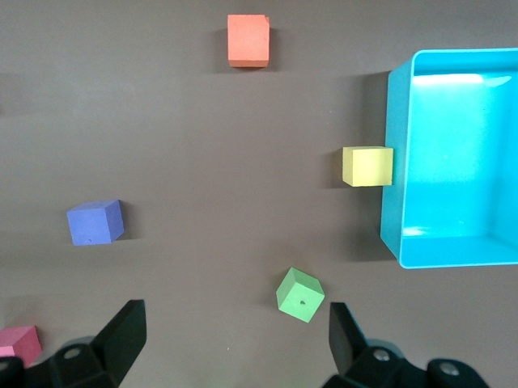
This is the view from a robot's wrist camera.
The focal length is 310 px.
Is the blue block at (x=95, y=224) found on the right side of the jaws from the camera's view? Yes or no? No.
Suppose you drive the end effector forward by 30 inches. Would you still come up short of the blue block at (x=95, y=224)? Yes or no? No.
